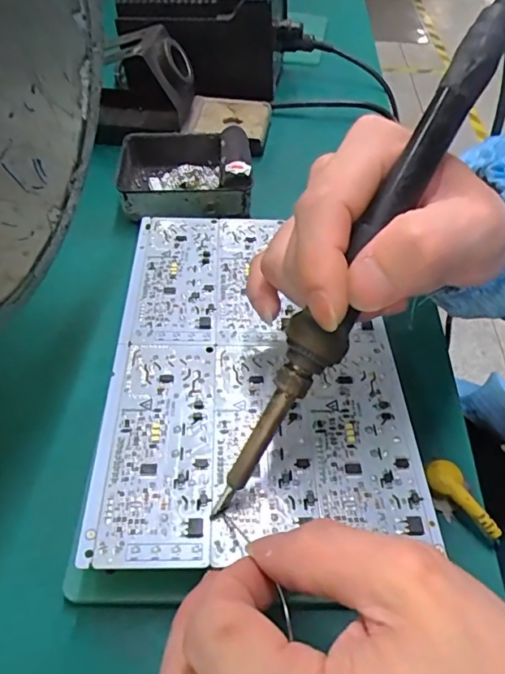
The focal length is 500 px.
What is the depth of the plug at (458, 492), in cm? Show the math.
Opposite edges: (437, 459), (492, 540)
Physical size ≈ 4.3 cm
Size in pixels = √((492 − 437)² + (540 − 459)²) = 98 px
Distance = focal length × physical size ÷ size in pixels = 500 × 4.3 ÷ 98 = 21.9 cm
